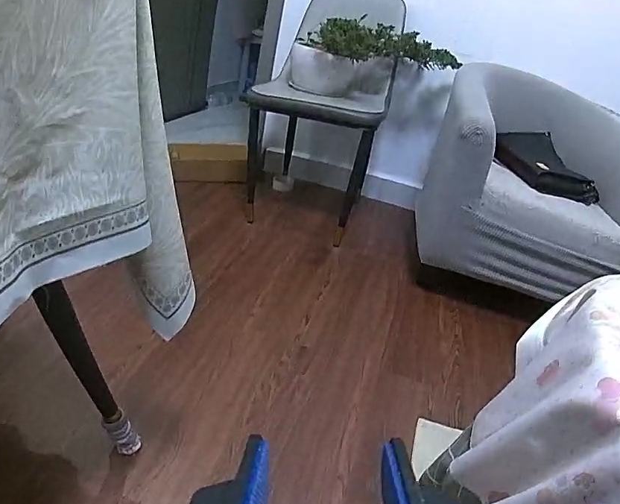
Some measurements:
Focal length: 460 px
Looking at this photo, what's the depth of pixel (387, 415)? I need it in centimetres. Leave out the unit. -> 86.8
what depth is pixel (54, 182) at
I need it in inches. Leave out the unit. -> 13.7
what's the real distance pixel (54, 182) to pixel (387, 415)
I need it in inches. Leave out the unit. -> 29.6
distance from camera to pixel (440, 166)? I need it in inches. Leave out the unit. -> 46.9
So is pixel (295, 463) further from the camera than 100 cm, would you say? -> Nope
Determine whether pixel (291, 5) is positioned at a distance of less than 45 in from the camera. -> Nope
